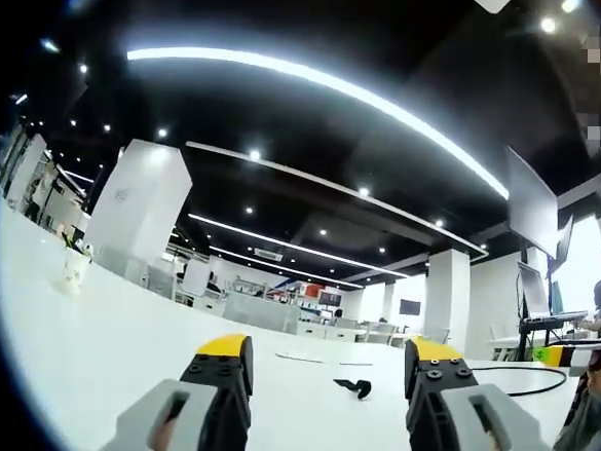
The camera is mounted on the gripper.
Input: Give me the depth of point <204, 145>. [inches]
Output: About 106.1 inches.
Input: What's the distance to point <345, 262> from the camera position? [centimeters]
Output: About 497.2 centimeters.
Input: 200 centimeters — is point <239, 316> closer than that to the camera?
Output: Yes.
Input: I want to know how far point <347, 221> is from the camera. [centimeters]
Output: About 402.7 centimeters.
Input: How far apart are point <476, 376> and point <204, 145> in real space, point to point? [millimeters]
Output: About 3338 millimeters.
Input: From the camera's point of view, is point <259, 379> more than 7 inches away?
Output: Yes.
